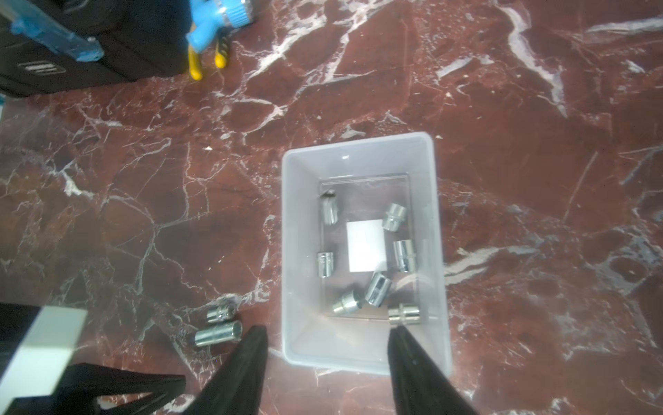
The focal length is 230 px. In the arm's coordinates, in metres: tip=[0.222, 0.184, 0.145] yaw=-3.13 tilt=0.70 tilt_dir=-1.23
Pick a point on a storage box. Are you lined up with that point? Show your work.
Storage box: at (376, 172)
Going straight down, the gripper lands at: (363, 289)
Offset right in the image ≈ 0.017 m
Offset up in the image ≈ 0.103 m
Image right, in the arm's axes = (cos(yaw), sin(yaw)) = (cos(-3.13), sin(-3.13)) = (-1.000, -0.012)
Image up, in the arm's axes = (-sin(yaw), cos(yaw)) = (0.012, -1.000)
Move = offset right * image right + offset up * image up = 0.017 * (-1.000, -0.012) + 0.103 * (0.012, -1.000) = (-0.016, -0.103) m
New position = tip + move = (0.222, 0.184) + (-0.016, -0.103) = (0.206, 0.081) m
Length of the move = sqrt((-0.016)^2 + (-0.103)^2) = 0.104 m
Lined up (within 0.02 m)? 0.104 >= 0.02, so no
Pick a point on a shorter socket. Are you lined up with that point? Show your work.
Shorter socket: at (348, 304)
Going straight down, the gripper lands at: (363, 289)
Offset right in the image ≈ -0.013 m
Offset up in the image ≈ -0.013 m
Image right, in the arm's axes = (cos(yaw), sin(yaw)) = (cos(-3.13), sin(-3.13)) = (-1.000, -0.012)
Image up, in the arm's axes = (-sin(yaw), cos(yaw)) = (0.012, -1.000)
Move = offset right * image right + offset up * image up = -0.013 * (-1.000, -0.012) + (-0.013) * (0.012, -1.000) = (0.013, 0.013) m
New position = tip + move = (0.222, 0.184) + (0.013, 0.013) = (0.235, 0.197) m
Length of the move = sqrt(0.013^2 + 0.013^2) = 0.018 m
Lined up (within 0.02 m)? 0.018 < 0.02, so yes
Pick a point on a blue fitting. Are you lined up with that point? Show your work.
Blue fitting: at (215, 15)
Going straight down, the gripper lands at: (363, 289)
Offset right in the image ≈ -0.159 m
Offset up in the image ≈ 0.285 m
Image right, in the arm's axes = (cos(yaw), sin(yaw)) = (cos(-3.13), sin(-3.13)) = (-1.000, -0.012)
Image up, in the arm's axes = (-sin(yaw), cos(yaw)) = (0.012, -1.000)
Move = offset right * image right + offset up * image up = -0.159 * (-1.000, -0.012) + 0.285 * (0.012, -1.000) = (0.162, -0.283) m
New position = tip + move = (0.222, 0.184) + (0.162, -0.283) = (0.384, -0.099) m
Length of the move = sqrt(0.162^2 + (-0.283)^2) = 0.326 m
Lined up (within 0.02 m)? 0.326 >= 0.02, so no
